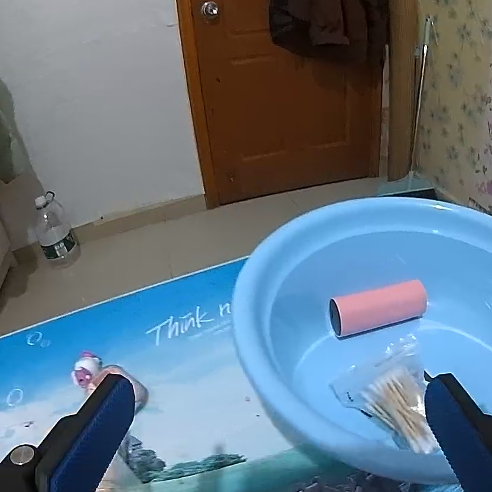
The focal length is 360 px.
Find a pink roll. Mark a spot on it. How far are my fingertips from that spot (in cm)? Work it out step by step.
Where the fingertips would meet: pixel (277, 367), depth ≈ 13.1 cm
Pink roll: pixel (363, 311), depth ≈ 29.7 cm
Ahead = object depth - fingertip depth = 29.7 - 13.1 = 16.6 cm
Right of the fingertips ≈ 7.1 cm
Down from the fingertips ≈ -0.2 cm
Distance = sqrt(ahead^2 + right^2 + down^2) = sqrt(16.6^2 + 7.1^2 + (-0.2)^2) = 18.1 cm
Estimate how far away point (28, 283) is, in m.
1.314
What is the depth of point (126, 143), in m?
1.353
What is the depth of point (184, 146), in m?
1.456
